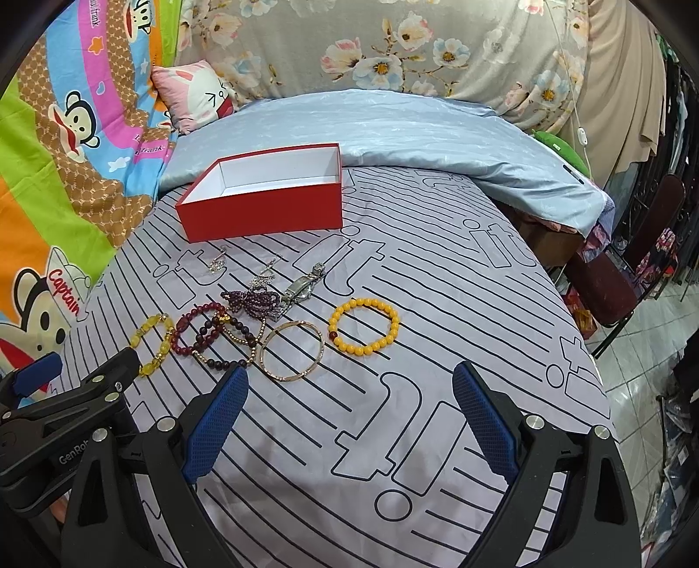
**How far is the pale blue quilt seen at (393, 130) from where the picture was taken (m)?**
0.598 m

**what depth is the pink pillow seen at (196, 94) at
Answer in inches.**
27.5 in

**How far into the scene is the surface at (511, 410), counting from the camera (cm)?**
7.4 cm

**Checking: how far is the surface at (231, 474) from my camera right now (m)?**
0.155 m

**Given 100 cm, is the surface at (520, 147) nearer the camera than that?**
Yes

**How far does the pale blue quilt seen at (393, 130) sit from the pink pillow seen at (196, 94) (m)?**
0.791 m

